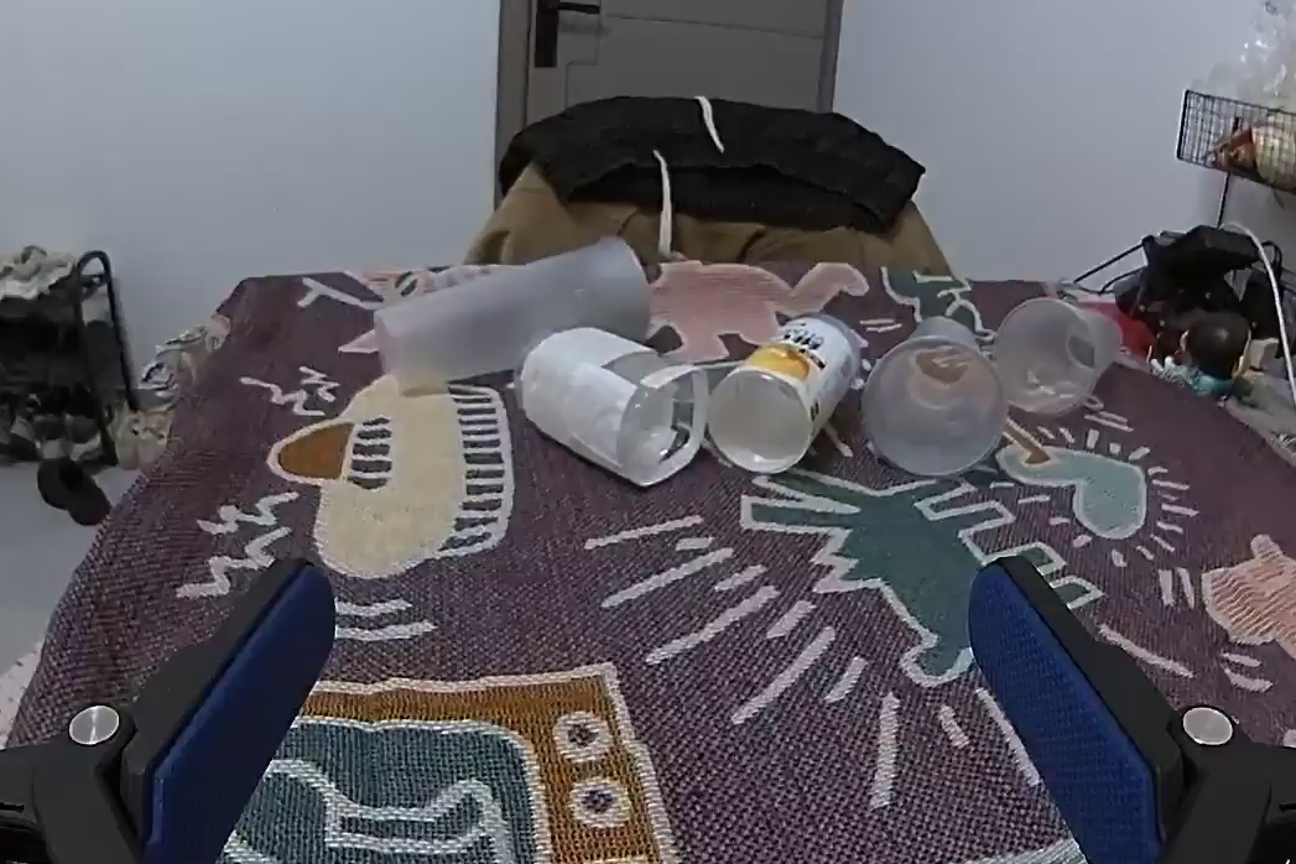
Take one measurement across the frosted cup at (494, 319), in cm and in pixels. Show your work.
Physical size ≈ 19.4 cm
Edge pixels: (378, 346), (648, 284)
Apparent size = √((648 - 378)² + (346 - 284)²) = 277 px
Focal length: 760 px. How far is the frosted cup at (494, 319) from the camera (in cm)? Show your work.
Distance = focal length × physical size / apparent size = 760 × 19.4 / 277 = 53.2 cm
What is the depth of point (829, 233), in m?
0.86
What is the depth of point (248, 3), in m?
1.48
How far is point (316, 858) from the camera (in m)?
0.18
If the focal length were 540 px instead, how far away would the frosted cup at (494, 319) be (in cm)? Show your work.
Distance = focal length × physical size / apparent size = 540 × 19.4 / 277 = 37.8 cm
